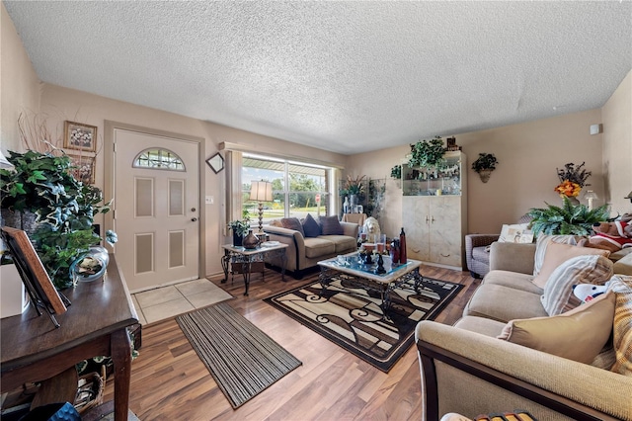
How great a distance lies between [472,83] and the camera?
2301 millimetres

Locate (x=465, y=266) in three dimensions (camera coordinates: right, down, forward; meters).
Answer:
(2.45, 0.91, 3.73)

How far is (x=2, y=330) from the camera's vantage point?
0.74 m

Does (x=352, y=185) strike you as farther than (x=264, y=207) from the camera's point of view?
Yes

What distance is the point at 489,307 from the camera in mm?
1433

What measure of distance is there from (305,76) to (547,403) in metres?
2.48

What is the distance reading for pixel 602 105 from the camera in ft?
9.36

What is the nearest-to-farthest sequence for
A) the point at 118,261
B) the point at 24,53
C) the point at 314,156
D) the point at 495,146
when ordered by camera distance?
the point at 24,53, the point at 118,261, the point at 495,146, the point at 314,156

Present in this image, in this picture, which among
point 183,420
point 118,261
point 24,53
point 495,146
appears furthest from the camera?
point 495,146

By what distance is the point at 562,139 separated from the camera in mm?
3221

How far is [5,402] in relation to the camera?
117cm

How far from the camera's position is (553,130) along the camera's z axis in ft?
10.8

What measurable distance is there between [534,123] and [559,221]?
1.92 meters

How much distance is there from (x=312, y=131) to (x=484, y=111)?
7.99 feet

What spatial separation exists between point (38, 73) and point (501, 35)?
12.9 ft

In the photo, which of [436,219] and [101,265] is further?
[436,219]

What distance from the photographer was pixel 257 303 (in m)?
2.47

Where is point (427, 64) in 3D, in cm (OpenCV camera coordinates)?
(97, -127, 199)

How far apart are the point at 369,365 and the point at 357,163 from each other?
4.58 metres

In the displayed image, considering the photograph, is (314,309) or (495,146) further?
(495,146)

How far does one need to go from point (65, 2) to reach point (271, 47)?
1248 mm

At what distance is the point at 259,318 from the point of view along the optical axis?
216 cm

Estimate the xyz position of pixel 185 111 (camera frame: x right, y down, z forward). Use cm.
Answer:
(-171, -130, 298)
